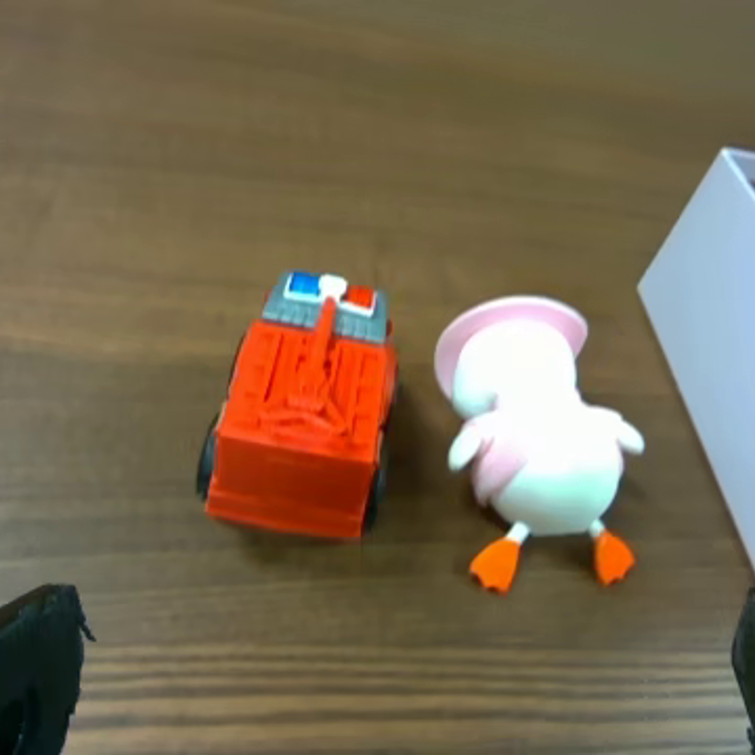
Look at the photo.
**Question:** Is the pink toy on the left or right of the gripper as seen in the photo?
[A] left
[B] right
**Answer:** [B] right

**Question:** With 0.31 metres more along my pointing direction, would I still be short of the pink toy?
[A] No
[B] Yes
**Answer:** [A] No

